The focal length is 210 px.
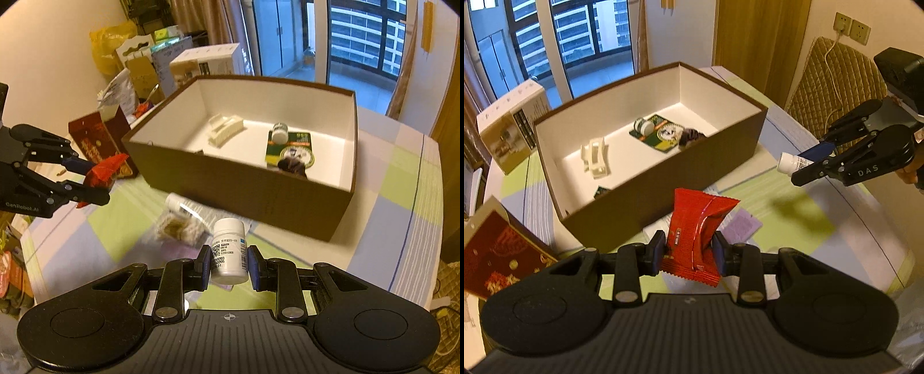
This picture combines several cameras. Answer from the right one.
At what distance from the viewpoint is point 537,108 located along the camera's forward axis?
374 mm

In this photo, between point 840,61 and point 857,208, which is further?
point 840,61

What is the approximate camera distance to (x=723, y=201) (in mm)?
142

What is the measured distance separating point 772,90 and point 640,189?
3.220 ft

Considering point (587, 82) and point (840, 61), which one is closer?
point (840, 61)

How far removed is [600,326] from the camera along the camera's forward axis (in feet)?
0.15

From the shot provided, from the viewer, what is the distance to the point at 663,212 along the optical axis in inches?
13.28

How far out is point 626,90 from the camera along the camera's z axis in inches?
16.34

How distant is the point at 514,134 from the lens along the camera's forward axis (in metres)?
0.35

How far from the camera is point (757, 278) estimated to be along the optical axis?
0.07m

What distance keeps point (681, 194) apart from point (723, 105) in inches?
12.88

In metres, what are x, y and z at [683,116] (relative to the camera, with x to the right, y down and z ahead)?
(-0.020, -0.167, 0.506)

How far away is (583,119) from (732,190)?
1.090 ft

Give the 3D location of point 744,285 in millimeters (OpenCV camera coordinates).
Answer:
(18, 34, 67)

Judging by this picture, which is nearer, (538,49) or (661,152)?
(661,152)

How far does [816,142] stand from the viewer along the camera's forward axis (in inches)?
18.93

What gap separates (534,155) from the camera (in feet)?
1.38

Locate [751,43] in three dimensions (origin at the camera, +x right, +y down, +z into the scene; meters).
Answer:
(0.242, -0.570, 0.697)

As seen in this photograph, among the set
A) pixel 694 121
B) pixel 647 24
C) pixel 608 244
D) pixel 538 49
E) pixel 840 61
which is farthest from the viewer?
pixel 538 49

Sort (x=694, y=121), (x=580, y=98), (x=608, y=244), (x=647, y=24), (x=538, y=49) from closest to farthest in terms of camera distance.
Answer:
(x=608, y=244), (x=580, y=98), (x=694, y=121), (x=647, y=24), (x=538, y=49)

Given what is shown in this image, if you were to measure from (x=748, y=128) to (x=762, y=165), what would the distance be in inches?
4.40

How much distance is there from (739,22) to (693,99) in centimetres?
44.0

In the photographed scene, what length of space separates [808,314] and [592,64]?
3279 mm
